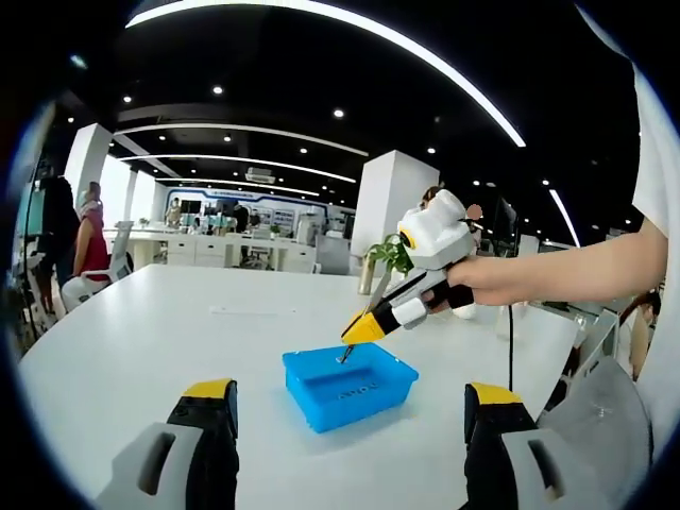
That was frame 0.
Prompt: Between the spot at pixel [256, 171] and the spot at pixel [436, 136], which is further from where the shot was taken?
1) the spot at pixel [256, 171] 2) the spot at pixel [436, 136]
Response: 1

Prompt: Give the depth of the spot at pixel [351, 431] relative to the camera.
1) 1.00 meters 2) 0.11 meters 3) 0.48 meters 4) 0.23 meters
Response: 4

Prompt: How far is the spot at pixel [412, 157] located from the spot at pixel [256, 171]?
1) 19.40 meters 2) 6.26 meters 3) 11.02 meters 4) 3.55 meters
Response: 4

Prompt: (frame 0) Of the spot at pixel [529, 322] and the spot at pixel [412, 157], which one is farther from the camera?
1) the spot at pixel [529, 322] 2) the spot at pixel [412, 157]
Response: 2

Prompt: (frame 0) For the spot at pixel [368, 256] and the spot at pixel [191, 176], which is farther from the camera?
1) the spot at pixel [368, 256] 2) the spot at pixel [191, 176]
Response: 2

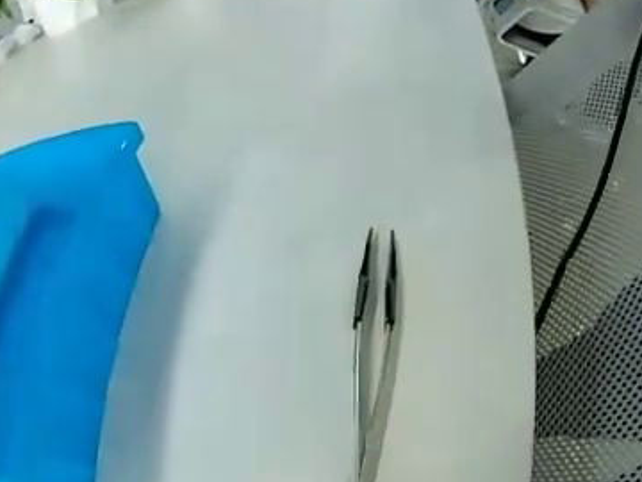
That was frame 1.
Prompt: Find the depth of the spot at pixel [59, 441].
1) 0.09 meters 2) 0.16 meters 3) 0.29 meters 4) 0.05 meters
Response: 1

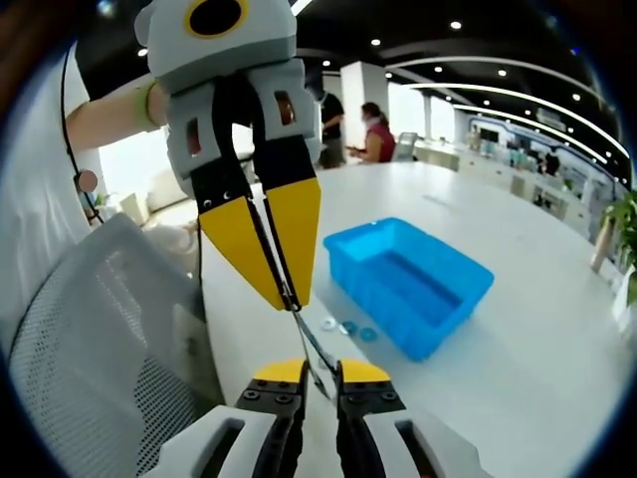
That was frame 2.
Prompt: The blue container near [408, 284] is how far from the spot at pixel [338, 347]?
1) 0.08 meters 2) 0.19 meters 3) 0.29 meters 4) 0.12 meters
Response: 4

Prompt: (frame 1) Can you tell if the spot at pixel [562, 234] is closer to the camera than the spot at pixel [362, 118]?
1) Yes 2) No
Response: 1

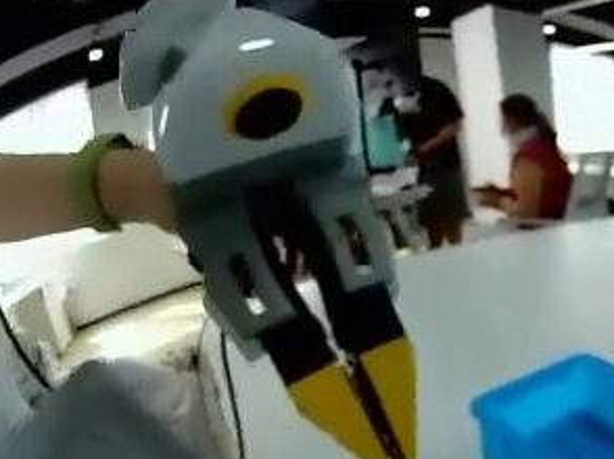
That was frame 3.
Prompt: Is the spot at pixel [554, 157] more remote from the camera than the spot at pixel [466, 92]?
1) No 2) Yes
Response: 1

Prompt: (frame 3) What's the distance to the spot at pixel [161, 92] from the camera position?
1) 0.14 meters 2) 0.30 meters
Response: 1

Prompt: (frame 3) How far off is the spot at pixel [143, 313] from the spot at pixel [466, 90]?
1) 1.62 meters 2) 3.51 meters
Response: 2

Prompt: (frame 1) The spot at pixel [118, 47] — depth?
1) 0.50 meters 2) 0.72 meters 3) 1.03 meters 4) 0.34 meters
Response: 4

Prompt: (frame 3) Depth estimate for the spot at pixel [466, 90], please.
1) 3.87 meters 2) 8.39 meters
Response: 1

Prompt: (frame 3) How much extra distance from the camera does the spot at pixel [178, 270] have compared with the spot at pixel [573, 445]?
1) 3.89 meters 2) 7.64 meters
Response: 1

